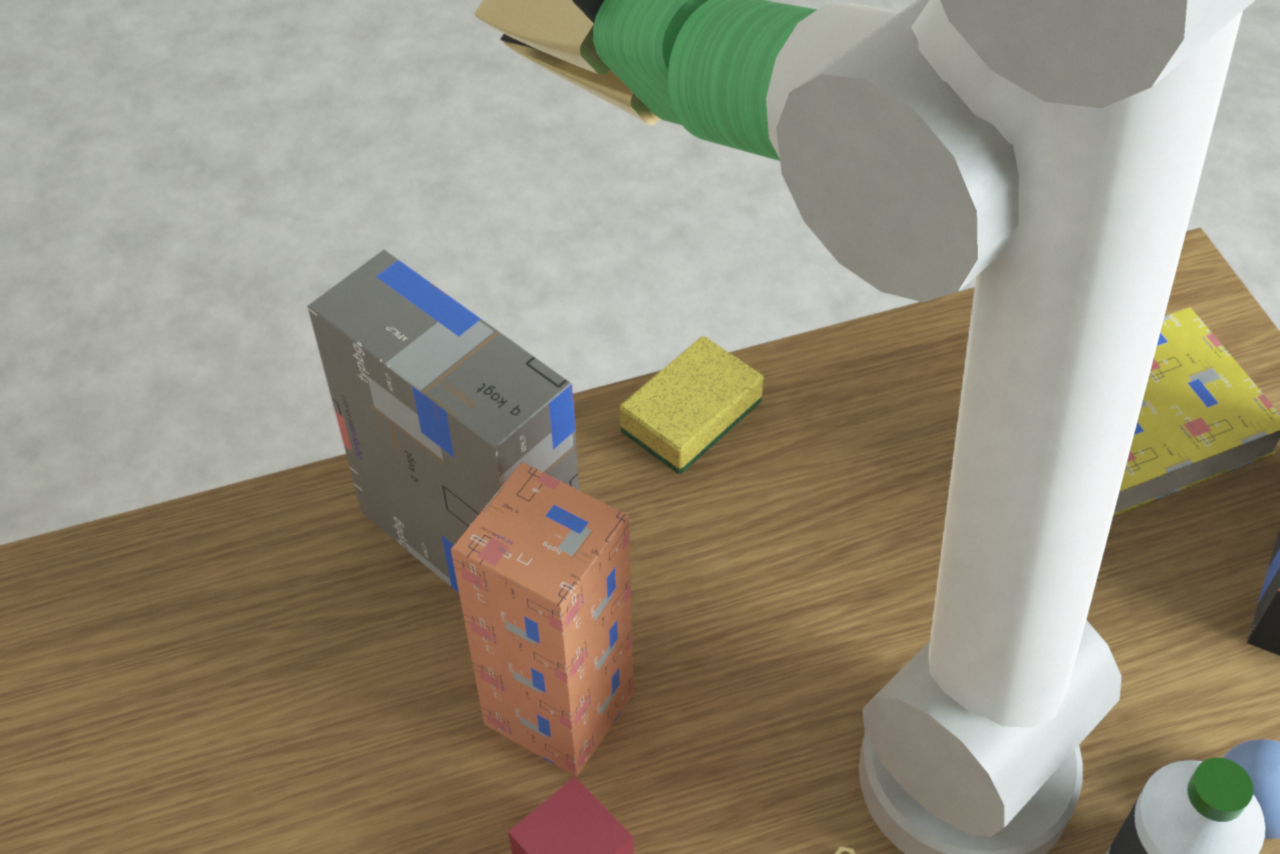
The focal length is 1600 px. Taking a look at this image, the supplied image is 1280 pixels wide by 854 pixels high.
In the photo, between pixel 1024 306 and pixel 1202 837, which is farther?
pixel 1202 837

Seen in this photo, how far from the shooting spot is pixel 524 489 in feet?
2.789

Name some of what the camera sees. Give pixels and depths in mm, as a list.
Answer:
- box (434,406): 876 mm

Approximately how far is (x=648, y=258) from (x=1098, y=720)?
4.921ft

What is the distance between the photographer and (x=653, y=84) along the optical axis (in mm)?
722

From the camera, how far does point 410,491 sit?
38.92 inches

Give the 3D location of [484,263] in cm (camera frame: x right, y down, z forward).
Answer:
(-22.4, -23.6, 230.0)

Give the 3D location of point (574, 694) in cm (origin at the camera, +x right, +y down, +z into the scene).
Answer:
(-3.7, 14.9, 89.0)

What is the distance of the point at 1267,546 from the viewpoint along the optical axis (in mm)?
1063

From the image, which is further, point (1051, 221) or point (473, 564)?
point (473, 564)

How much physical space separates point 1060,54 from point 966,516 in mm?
276

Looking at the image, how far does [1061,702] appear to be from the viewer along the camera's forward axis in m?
0.848

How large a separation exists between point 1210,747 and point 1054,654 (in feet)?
0.825

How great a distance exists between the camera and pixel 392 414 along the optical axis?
0.928 m

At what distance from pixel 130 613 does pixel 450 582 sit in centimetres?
20.9

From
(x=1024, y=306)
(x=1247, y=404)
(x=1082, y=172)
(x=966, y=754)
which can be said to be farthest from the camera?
(x=1247, y=404)

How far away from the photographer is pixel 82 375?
2.180m

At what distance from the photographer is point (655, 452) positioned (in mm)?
1107
